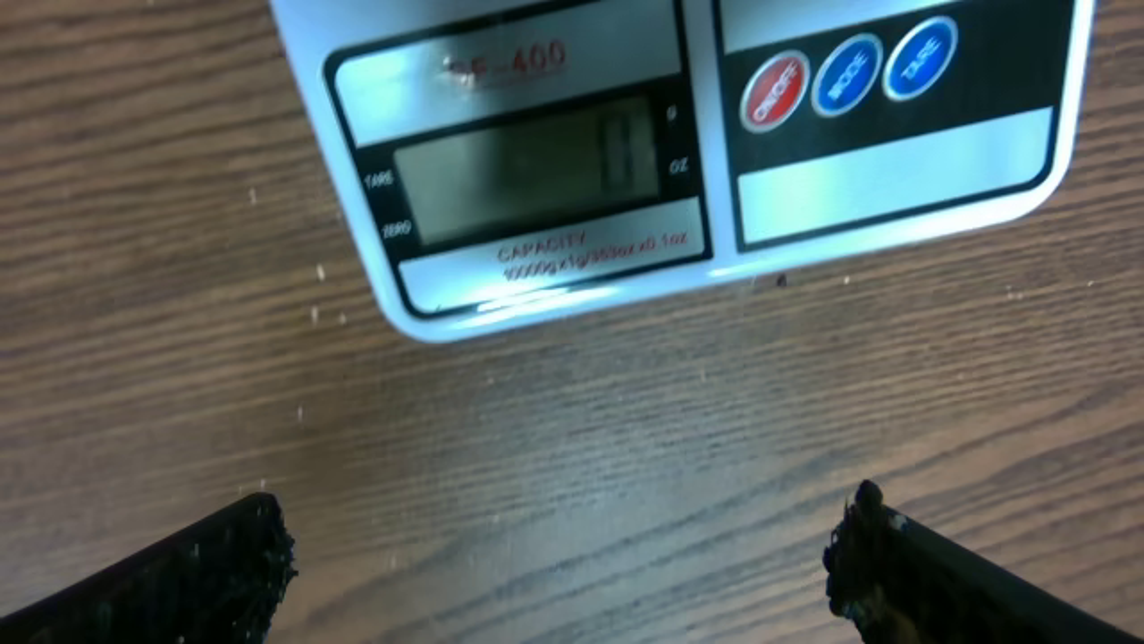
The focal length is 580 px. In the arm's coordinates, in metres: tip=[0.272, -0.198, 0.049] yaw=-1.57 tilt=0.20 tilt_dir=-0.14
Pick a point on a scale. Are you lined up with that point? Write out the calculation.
Scale: at (601, 152)
Where the gripper would land: (564, 397)
Error right in the picture ≈ 0.007 m
Error up in the picture ≈ 0.060 m
Picture right, in the arm's axes = (cos(yaw), sin(yaw)) = (cos(-1.57), sin(-1.57)) = (0.001, -1.000)
Picture up, in the arm's axes = (-sin(yaw), cos(yaw)) = (1.000, 0.001)
Move = error right × picture right + error up × picture up = 0.007 × (0.001, -1.000) + 0.060 × (1.000, 0.001) = (0.060, -0.007) m
Target = tip + move = (0.272, -0.198) + (0.060, -0.007) = (0.332, -0.205) m
Distance to move = √(0.060² + (-0.007)²) = 0.060 m
Lined up (within 0.02 m)? 0.060 ≥ 0.02, so no
